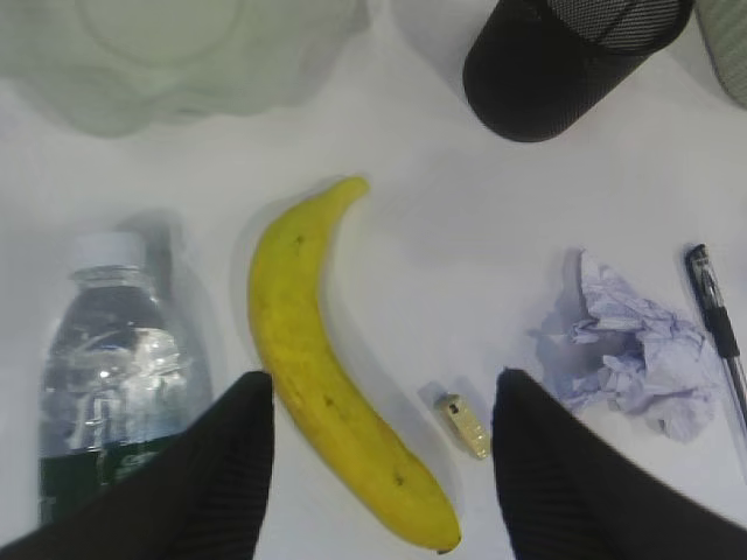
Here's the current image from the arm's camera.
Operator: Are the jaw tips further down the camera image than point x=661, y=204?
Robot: Yes.
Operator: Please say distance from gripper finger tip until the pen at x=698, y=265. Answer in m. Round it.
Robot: About 0.29 meters.
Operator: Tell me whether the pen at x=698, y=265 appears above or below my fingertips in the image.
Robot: Above.
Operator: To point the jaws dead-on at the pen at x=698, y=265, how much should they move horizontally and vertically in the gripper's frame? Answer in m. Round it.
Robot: Right by 0.19 meters, down by 0.05 meters.
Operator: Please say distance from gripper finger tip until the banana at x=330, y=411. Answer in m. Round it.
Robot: About 0.15 meters.
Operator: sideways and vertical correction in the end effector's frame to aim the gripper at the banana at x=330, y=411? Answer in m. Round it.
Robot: Left by 0.02 meters, down by 0.08 meters.
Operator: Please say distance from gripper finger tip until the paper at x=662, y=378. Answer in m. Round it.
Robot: About 0.22 meters.
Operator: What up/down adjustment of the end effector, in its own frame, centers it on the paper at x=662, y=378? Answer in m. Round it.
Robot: Down by 0.09 meters.
